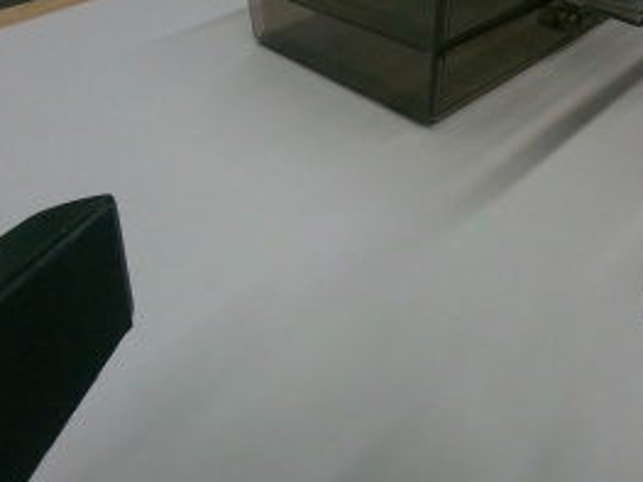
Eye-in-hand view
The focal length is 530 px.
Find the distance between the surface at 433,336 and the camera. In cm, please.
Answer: Roughly 15.9 cm.
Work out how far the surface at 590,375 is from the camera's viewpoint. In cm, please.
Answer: 14.5 cm, roughly.
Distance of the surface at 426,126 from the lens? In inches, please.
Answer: I'd say 9.5 in.
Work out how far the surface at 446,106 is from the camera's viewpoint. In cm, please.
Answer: 23.7 cm from the camera.
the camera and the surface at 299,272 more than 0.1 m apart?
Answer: Yes.
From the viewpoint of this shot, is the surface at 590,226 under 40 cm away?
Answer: Yes.
